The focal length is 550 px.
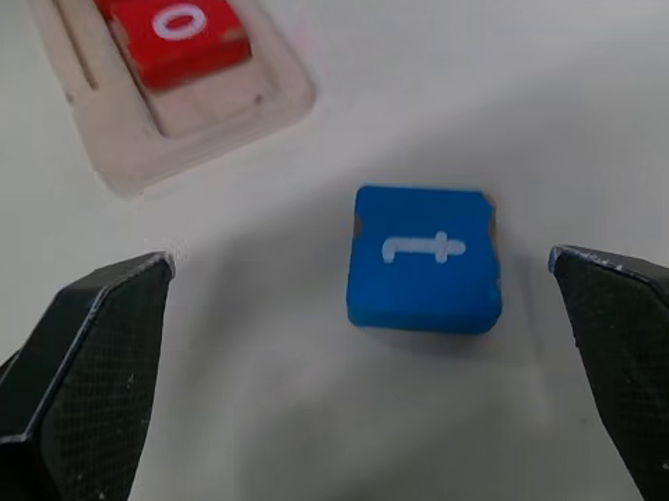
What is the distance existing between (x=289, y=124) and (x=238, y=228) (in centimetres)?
3.2

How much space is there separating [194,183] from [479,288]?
71 mm

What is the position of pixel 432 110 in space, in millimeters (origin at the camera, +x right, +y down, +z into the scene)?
(25, -35, 138)

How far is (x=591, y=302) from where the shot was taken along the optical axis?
3.52 inches

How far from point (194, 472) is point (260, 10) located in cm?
12.6

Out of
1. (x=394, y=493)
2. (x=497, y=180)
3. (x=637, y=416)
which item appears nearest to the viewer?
(x=637, y=416)

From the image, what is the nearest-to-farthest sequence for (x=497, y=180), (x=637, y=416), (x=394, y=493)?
1. (x=637, y=416)
2. (x=394, y=493)
3. (x=497, y=180)

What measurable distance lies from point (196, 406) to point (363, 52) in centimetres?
10.1

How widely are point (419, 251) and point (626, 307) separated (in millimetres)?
43

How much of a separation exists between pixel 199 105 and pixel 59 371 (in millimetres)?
98

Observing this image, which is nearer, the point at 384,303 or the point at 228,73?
the point at 384,303

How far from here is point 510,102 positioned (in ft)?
0.456

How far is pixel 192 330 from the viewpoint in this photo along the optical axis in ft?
0.376

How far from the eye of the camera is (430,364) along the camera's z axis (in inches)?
4.27

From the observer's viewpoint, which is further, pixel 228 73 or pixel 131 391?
pixel 228 73

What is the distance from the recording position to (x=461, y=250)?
4.49 inches

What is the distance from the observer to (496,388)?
10.5 centimetres

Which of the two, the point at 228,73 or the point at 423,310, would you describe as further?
the point at 228,73

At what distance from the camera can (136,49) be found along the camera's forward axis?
14.7cm

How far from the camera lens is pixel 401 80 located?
0.472ft

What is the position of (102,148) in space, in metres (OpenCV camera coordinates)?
(-0.060, -0.026, 0.139)

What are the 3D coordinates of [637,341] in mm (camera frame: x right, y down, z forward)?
(42, 13, 77)

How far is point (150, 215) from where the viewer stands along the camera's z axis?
129 millimetres
